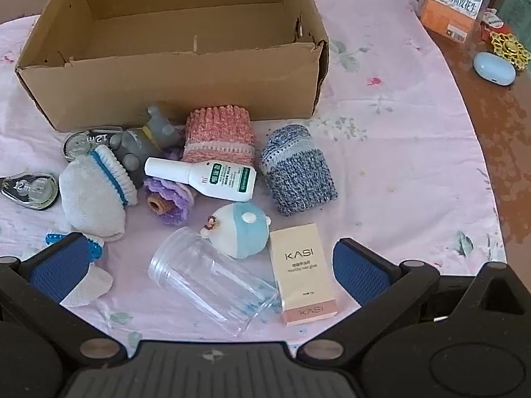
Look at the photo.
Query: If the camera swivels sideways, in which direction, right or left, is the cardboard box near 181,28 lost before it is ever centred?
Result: Right.
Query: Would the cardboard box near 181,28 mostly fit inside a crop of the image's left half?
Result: Yes.
